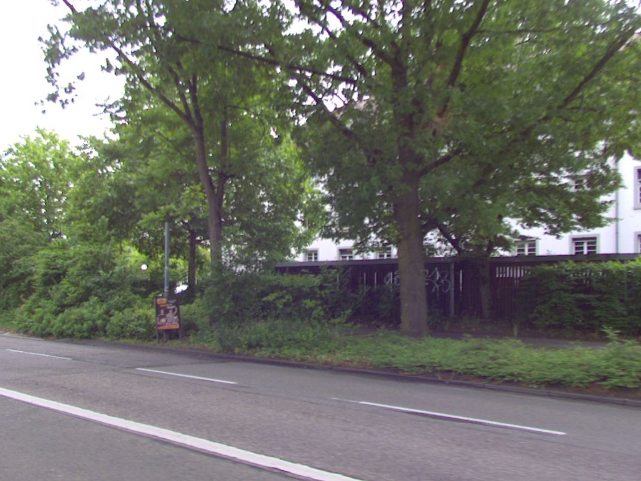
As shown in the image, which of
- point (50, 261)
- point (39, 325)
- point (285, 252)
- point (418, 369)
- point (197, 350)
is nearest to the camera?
point (418, 369)

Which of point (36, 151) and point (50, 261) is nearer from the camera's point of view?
point (50, 261)

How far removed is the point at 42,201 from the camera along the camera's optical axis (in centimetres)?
3946

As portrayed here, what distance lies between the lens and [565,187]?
1959cm

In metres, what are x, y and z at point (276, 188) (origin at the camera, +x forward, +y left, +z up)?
(30.28, 2.36, 2.66)

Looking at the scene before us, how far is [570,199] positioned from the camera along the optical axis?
19.9 meters

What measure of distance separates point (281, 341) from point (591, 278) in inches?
413

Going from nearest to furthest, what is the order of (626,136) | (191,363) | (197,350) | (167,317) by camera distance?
(191,363) → (197,350) → (167,317) → (626,136)

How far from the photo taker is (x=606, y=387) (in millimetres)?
9046

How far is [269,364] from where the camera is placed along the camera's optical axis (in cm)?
1241

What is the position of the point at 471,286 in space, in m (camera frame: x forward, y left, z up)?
(21.58, -5.44, -1.65)

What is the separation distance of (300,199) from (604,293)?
43.5ft

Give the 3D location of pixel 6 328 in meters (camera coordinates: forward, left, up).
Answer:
(22.20, 12.78, -3.47)

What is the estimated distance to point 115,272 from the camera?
1842cm

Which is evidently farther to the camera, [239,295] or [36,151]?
[36,151]

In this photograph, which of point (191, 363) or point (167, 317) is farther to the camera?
point (167, 317)

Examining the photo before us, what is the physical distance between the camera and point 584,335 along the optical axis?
1754cm

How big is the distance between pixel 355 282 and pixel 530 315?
270 inches

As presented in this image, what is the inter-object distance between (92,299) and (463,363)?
1270 cm

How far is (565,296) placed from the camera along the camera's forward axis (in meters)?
18.0

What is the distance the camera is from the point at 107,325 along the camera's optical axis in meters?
17.5

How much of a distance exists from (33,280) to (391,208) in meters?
15.8

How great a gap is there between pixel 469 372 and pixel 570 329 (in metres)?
9.18
